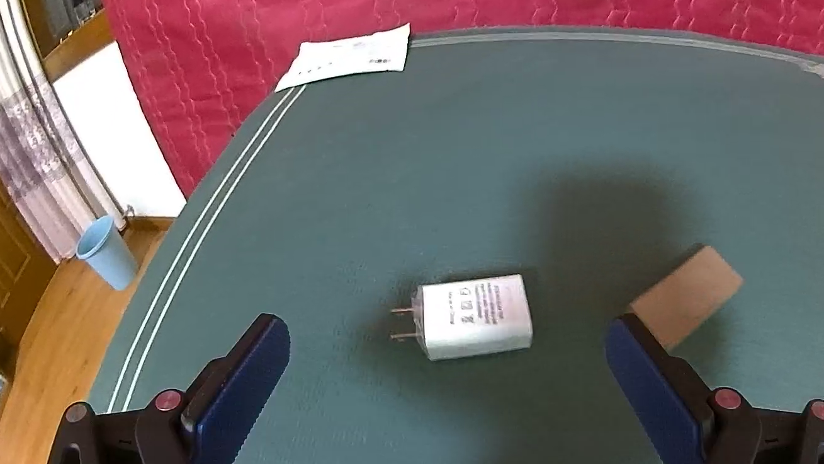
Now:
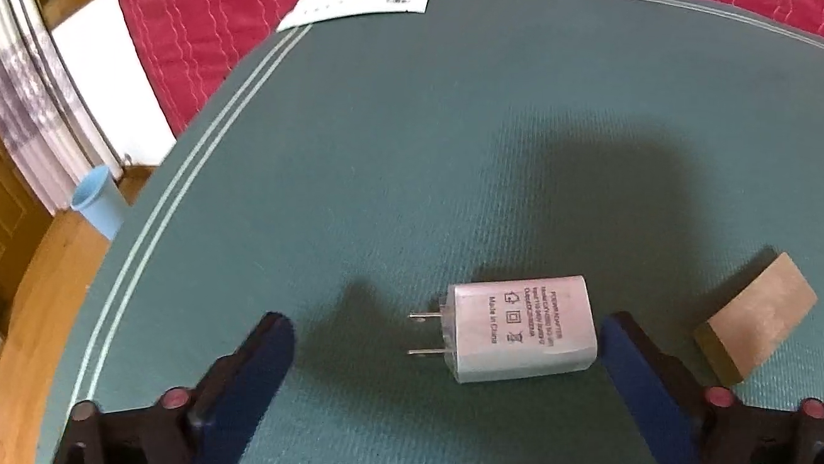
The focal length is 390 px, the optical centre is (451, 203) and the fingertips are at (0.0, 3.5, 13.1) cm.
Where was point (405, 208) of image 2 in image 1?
[388, 234]
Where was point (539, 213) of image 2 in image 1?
[496, 231]
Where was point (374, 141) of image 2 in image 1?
[363, 183]
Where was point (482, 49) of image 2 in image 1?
[451, 100]
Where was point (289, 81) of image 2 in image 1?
[290, 135]
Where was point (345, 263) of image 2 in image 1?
[340, 278]
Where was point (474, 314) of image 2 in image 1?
[437, 305]
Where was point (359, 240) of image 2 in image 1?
[352, 260]
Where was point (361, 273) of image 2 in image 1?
[353, 285]
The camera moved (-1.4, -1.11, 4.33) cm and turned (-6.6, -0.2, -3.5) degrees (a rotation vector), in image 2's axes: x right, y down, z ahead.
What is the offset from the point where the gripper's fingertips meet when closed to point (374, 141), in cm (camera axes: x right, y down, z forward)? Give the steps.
In image 1: (363, 183)
Lens distortion: small
Corrected for the turn = (363, 183) rotated by (6.6, 0.2, 3.5) degrees = (366, 132)
Shift in y = 132 - 141 = -9 px, too small to triangulate
Depth by eye ~ 20.3 cm
Right of the camera = (x - centre x) * depth / focal length = (374 - 451) * 20.3 / 390 = -4.0 cm
Down from the camera = (y - centre y) * depth / focal length = (141 - 203) * 20.3 / 390 = -3.2 cm
Offset = (right, down, depth) - fingertips = (-4.0, -3.2, 20.3) - (0.0, 3.5, 13.1) = (-4.0, -6.7, 7.2) cm
Between the fingers? no
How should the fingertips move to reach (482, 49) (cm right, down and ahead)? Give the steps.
In image 1: (451, 100)
Lens distortion: too large to triangulate
Depth by eye ~ 25.8 cm
Right of the camera ~ 2.2 cm
Down from the camera ~ -10.8 cm
Offset = (right, down, depth) - fingertips = (2.2, -10.8, 25.8) - (0.0, 3.5, 13.1) = (2.2, -14.3, 12.7) cm
Between the fingers? no
